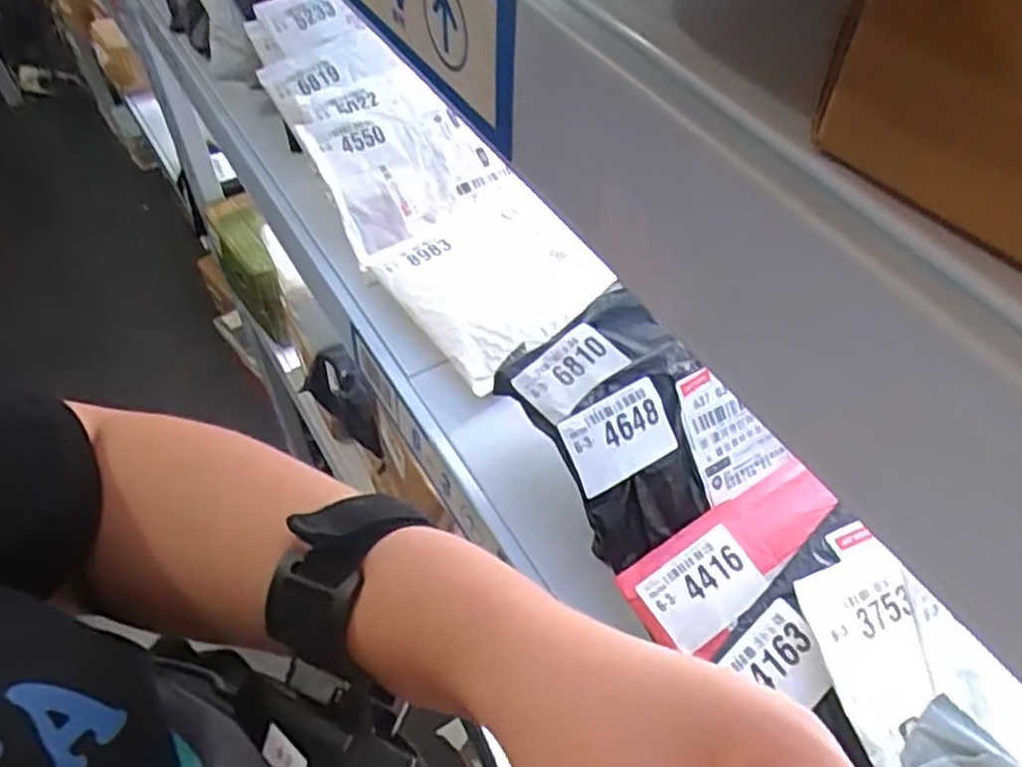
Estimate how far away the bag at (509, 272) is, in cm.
52.0
